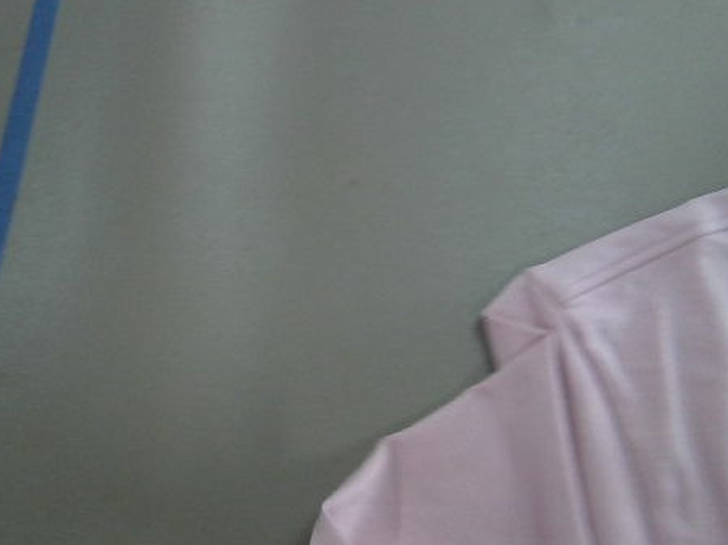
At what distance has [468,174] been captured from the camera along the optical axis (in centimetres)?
27.9

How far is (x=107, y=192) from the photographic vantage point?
0.850 feet

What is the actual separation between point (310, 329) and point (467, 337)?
0.171ft

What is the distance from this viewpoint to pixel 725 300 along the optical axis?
268 millimetres

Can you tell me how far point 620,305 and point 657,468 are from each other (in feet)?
0.183

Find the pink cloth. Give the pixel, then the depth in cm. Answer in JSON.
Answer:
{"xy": [659, 479], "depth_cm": 23.7}

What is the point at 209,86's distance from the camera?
283 mm

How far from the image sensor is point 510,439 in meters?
0.237

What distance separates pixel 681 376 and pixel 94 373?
7.53 inches

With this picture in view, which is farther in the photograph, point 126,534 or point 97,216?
point 97,216

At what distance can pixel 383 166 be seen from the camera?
0.277 metres

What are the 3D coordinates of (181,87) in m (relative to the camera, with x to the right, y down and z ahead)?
(-0.069, -0.069, 0.282)

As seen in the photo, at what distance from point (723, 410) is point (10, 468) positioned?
0.225m

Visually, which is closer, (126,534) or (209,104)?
(126,534)

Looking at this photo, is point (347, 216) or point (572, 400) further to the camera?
point (347, 216)

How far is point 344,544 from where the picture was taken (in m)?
0.203

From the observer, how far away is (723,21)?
12.91 inches

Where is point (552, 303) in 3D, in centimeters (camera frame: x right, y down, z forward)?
(6.4, 1.1, 25.9)
